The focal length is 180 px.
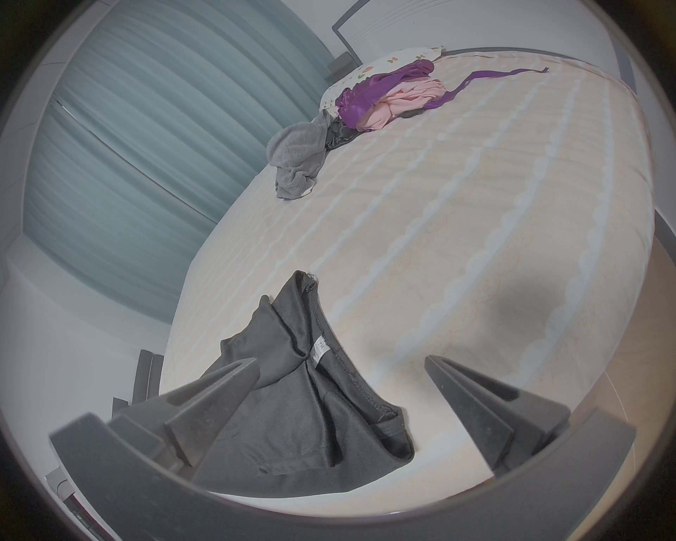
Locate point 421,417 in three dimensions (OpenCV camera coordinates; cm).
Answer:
(6.1, 10.6, 10.2)

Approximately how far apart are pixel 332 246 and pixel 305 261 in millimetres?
49

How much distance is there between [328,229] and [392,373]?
0.209 meters

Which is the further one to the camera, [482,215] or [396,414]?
[482,215]

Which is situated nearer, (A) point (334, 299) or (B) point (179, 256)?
(A) point (334, 299)

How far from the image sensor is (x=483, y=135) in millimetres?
169

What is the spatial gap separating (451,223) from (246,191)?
1.203m

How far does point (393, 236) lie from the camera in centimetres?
19.3

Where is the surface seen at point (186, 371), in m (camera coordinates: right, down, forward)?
(-0.440, 0.292, 0.392)

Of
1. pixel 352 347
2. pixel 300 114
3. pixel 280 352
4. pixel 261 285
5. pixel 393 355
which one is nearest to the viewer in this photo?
pixel 393 355

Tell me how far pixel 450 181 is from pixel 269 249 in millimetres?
329

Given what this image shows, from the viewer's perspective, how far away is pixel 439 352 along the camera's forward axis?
0.389 ft

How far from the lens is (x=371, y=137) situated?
0.343 meters

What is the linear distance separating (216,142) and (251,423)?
167.1cm

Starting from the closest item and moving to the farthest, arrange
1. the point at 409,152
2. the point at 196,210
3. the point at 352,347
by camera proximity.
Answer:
the point at 352,347 → the point at 409,152 → the point at 196,210

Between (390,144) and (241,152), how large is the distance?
4.660 feet

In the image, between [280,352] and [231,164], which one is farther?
[231,164]

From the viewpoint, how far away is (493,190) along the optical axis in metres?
0.139

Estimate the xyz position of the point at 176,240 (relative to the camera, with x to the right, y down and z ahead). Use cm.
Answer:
(-151.0, -28.1, 135.5)

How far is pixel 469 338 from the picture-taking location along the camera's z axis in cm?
11.0

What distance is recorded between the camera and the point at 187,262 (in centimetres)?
152.6

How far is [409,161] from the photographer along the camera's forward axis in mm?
232

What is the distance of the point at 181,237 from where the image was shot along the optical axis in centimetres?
136.4
